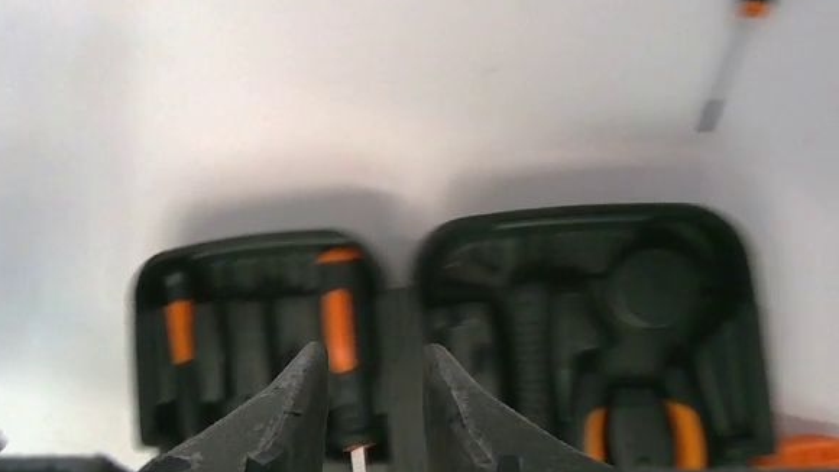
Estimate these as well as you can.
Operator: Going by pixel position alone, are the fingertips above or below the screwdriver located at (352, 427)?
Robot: above
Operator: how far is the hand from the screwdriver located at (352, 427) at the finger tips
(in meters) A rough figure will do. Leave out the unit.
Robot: 0.14
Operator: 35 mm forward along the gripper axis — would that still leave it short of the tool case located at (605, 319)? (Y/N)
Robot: Y
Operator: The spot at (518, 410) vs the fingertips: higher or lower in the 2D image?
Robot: lower
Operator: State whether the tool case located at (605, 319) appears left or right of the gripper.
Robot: right
